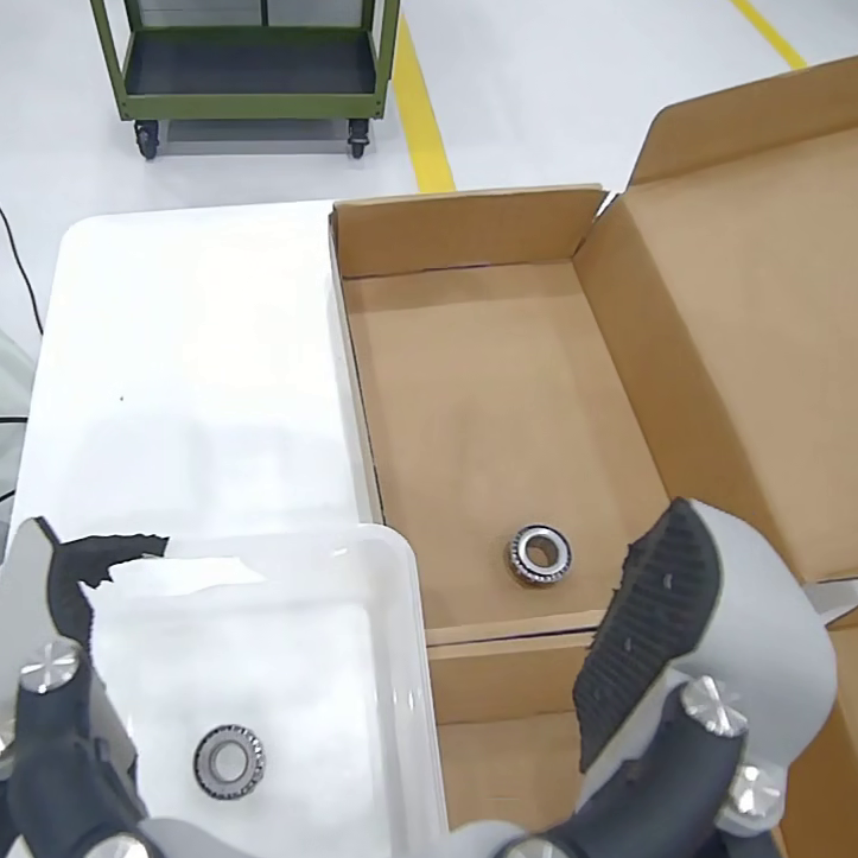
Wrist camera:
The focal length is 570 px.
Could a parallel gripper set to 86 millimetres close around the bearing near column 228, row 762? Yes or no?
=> Yes
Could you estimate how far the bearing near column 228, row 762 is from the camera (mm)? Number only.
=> 300
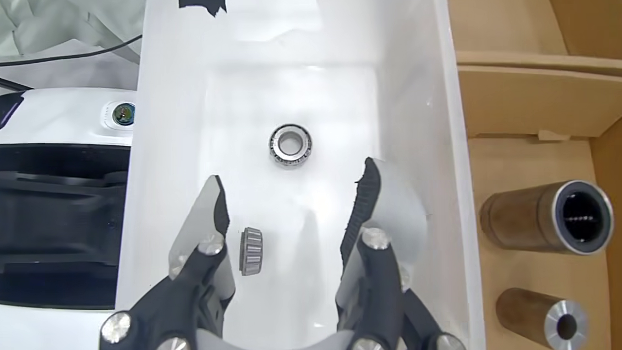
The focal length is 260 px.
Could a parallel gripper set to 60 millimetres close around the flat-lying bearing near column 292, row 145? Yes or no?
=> Yes
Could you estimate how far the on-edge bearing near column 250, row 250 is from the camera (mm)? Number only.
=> 196
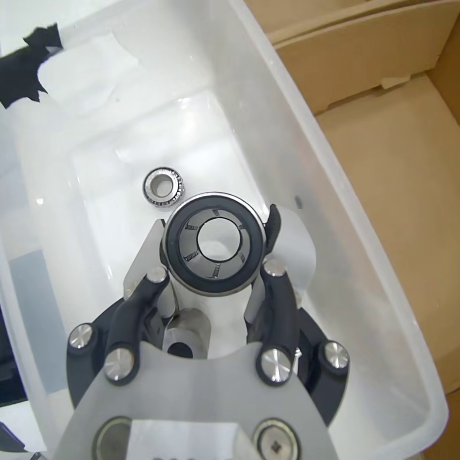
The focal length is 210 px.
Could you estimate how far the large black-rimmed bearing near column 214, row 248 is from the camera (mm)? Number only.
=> 184
